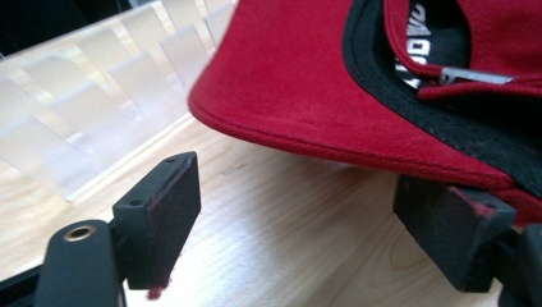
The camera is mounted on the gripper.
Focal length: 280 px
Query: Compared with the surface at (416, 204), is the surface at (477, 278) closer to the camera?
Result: yes
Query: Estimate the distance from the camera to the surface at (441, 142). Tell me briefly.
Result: Roughly 100 millimetres from the viewpoint.
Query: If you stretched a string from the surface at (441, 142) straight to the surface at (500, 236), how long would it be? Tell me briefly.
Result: Close to 42 millimetres.
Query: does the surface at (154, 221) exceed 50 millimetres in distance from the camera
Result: yes
